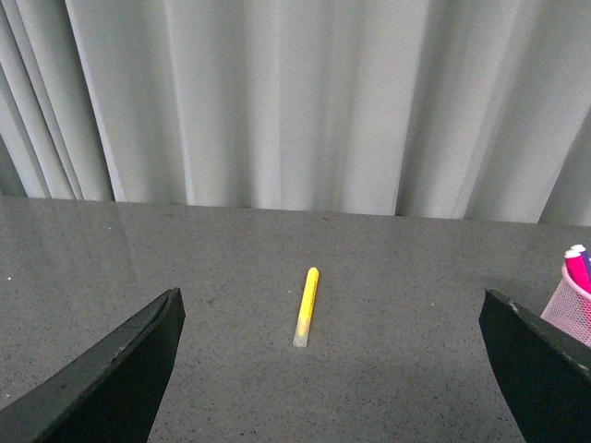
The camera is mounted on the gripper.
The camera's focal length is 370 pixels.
The end effector reaches the yellow marker near (x=300, y=339) with its fingertips after moving 2 mm to the left, 255 mm down and 225 mm forward.
